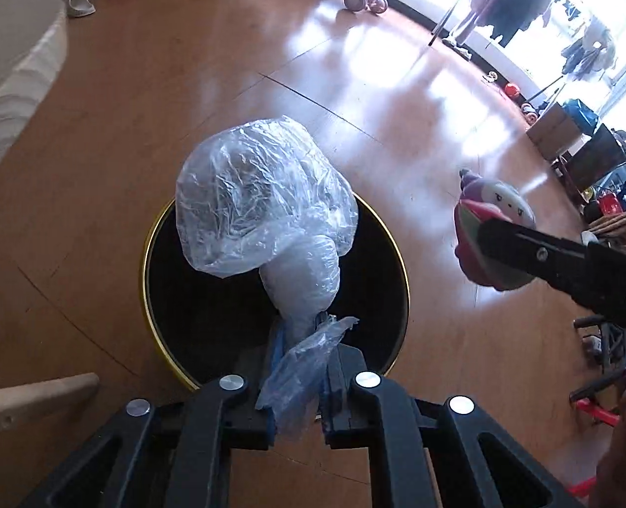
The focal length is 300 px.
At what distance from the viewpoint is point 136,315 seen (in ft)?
1.285

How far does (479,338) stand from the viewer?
63.7 cm

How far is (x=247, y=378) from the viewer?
0.258 feet

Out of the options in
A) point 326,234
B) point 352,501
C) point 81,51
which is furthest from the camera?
point 81,51

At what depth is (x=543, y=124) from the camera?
1640 mm

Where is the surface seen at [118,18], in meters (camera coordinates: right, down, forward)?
(-0.711, -0.881, 0.687)

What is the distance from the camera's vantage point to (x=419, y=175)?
2.655ft

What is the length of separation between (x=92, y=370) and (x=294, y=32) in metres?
1.287

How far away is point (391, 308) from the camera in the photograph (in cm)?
31.0

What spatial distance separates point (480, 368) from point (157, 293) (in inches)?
27.05

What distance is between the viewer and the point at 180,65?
2.182 ft

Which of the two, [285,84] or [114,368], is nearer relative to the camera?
[114,368]

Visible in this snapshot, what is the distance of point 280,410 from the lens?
0.242 ft

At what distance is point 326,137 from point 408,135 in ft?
1.092

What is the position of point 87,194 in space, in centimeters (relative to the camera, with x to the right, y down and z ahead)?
(-40.8, -10.6, 43.0)

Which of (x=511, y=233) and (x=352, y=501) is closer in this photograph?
(x=511, y=233)

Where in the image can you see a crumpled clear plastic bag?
(261,210)

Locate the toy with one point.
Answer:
(471, 252)

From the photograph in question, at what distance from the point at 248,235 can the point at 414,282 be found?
1.915 ft
